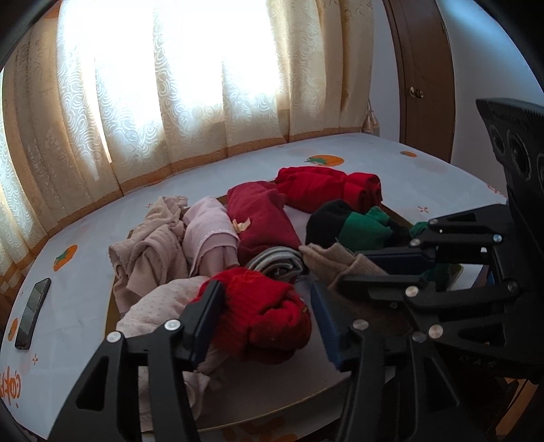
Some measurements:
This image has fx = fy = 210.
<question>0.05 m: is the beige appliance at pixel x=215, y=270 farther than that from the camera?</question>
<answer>I can't tell, because I don't see any beige appliance.</answer>
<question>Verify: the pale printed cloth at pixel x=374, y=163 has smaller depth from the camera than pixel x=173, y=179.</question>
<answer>yes</answer>
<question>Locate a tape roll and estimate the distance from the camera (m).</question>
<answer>I can't spot any tape roll.</answer>
